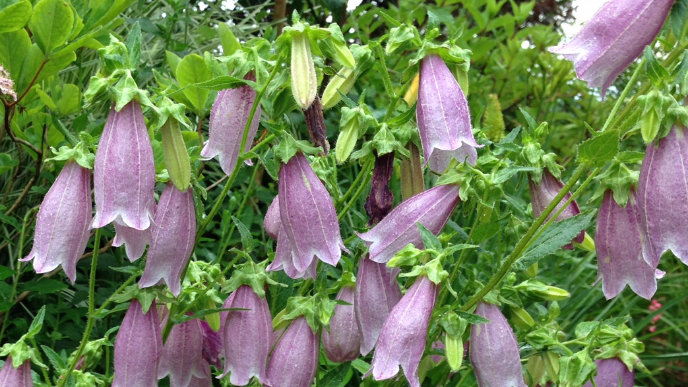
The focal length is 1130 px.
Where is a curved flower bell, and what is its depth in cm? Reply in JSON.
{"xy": [622, 28], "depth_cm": 39.6}
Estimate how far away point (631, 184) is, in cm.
41.0
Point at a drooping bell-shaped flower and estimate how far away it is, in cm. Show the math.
Position in the image: (125, 171)
Endpoints: (128, 103), (130, 258)
Span in pixels = sqrt((130 - 128)^2 + (258 - 103)^2) = 155 px
Actual span: about 5.5 cm
Distance = focal length * actual span / span in pixels = 1130 * 5.5 / 155 = 40.1 cm
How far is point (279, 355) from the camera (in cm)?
44.3
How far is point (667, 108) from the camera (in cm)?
38.4
